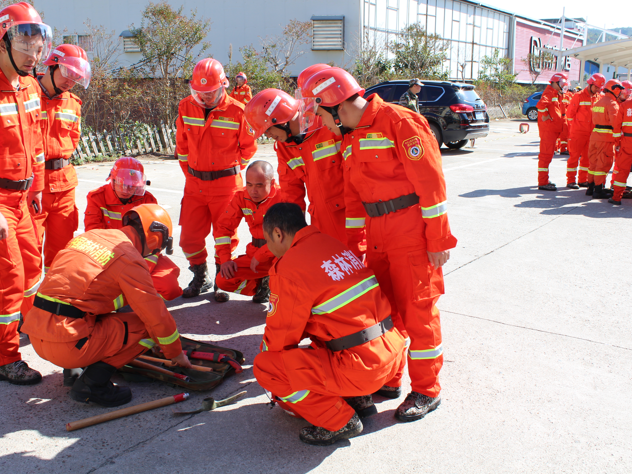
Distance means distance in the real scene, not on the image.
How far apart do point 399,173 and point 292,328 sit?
1088 mm

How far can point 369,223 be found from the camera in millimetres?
3159

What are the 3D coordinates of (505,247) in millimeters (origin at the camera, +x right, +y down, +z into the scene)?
(2279, 131, 6302)

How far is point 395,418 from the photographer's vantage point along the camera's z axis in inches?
121

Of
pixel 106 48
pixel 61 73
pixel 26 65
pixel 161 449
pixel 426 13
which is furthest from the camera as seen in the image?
pixel 426 13

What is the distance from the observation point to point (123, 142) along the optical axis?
14175mm

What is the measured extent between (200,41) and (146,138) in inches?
150

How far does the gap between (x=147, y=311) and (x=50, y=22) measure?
1152 inches

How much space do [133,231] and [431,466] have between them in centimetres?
228

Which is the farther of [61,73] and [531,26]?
[531,26]

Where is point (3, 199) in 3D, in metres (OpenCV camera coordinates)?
(-2.08, -0.25, 3.41)

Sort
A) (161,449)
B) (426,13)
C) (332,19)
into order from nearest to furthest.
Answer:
(161,449) → (332,19) → (426,13)

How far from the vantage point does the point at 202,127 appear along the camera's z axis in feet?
15.9

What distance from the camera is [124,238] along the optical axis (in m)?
3.25

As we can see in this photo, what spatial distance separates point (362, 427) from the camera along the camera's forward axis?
2900mm

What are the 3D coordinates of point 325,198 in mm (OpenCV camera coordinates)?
(66, -277, 3780)

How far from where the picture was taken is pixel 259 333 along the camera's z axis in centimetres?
421

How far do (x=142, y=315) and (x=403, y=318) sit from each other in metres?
1.54

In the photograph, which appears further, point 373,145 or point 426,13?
point 426,13

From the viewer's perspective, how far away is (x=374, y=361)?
2.74 m

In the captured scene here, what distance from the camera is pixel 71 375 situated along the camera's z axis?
10.7ft

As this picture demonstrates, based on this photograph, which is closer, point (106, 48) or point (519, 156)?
point (519, 156)

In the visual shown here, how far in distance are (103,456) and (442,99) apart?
13190mm
